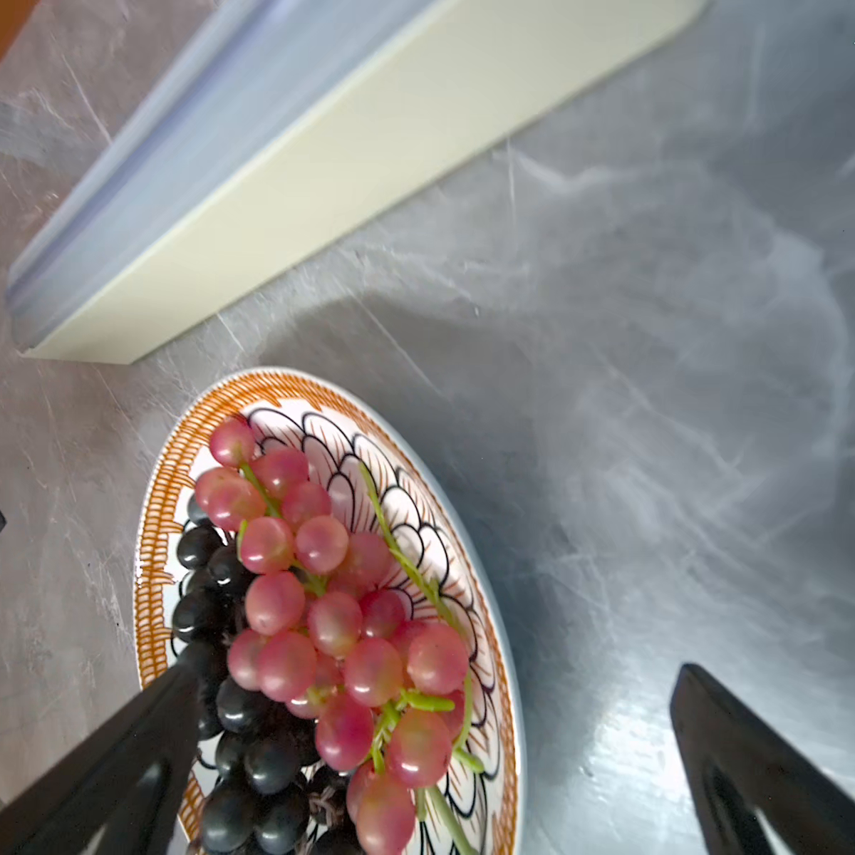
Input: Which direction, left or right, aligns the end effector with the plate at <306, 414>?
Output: left
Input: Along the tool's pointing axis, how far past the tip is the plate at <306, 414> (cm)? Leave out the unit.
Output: 10.5
